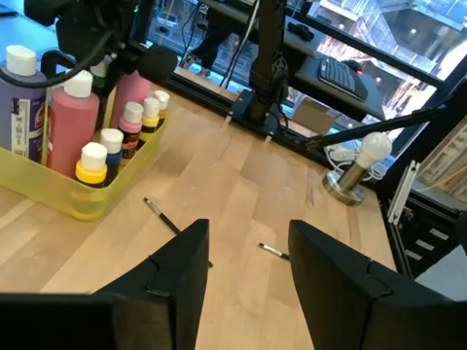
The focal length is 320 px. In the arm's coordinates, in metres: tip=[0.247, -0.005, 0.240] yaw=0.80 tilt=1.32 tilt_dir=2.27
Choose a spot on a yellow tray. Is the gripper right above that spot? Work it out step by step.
Yellow tray: at (22, 180)
Spot straight below the gripper: below the picture
Gap right in the picture ≈ -0.171 m
Gap up in the picture ≈ 0.219 m
Picture right, in the arm's axes = (cos(yaw), sin(yaw)) = (cos(0.80), sin(0.80)) = (0.697, 0.717)
Picture up, in the arm's axes = (-sin(yaw), cos(yaw)) = (-0.717, 0.697)
Move = gap right × picture right + gap up × picture up = -0.171 × (0.697, 0.717) + 0.219 × (-0.717, 0.697) = (-0.276, 0.030) m
Target = tip + move = (0.247, -0.005) + (-0.276, 0.030) = (-0.029, 0.025) m
Distance to move = √((-0.276)² + 0.030²) = 0.278 m
Lined up (within 0.02 m)? 0.278 ≥ 0.02, so no
